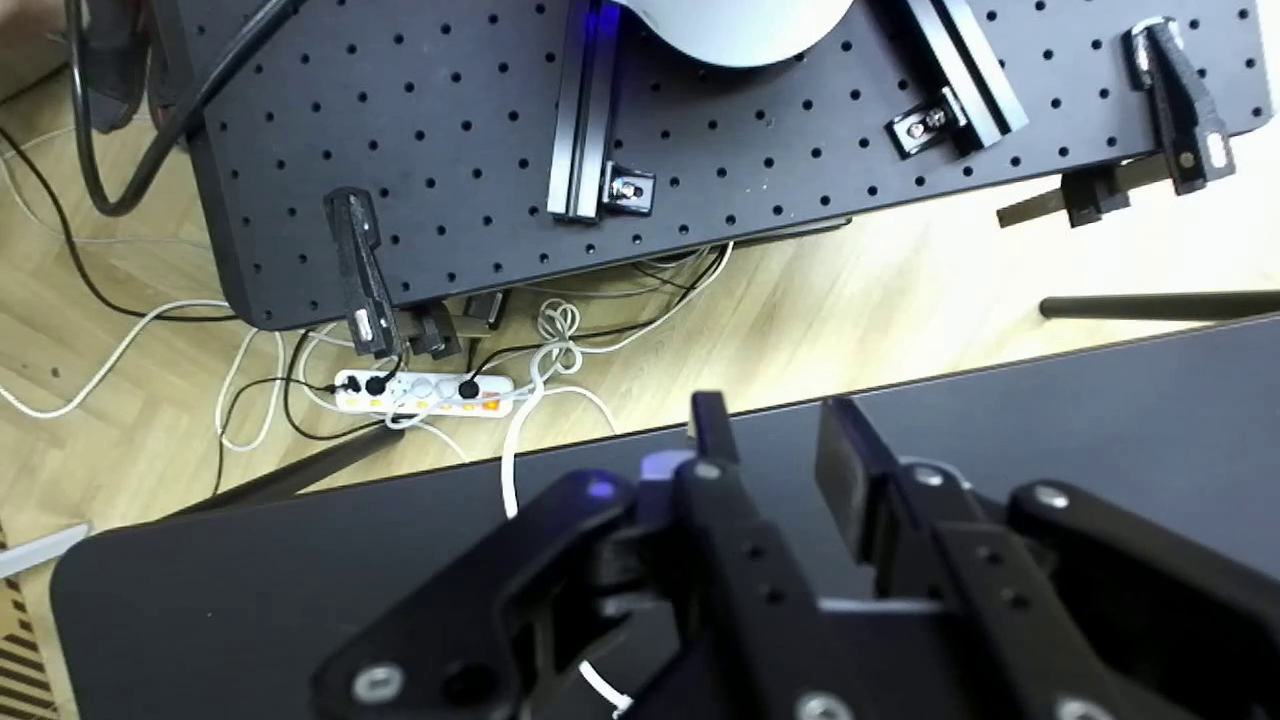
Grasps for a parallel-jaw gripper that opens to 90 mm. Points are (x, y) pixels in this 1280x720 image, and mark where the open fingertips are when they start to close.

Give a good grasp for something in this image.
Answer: [[333, 282], [399, 265]]

